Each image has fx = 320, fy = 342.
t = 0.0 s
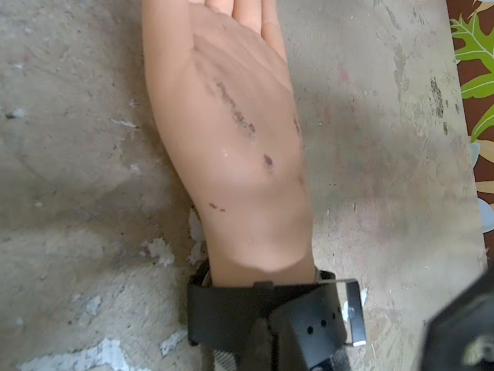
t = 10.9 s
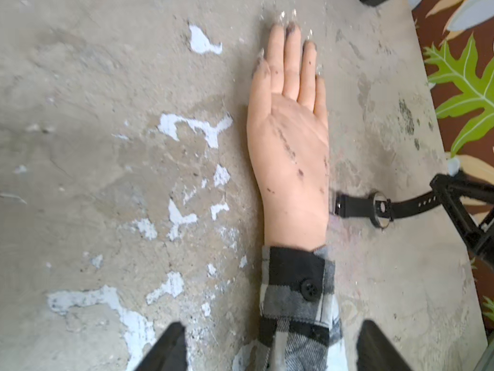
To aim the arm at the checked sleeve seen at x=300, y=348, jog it 0.6 inches to the right and 3.6 inches down.
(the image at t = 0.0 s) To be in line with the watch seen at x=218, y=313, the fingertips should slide 0.8 inches to the left.
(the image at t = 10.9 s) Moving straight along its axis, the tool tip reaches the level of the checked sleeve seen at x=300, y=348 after 2.3 inches.
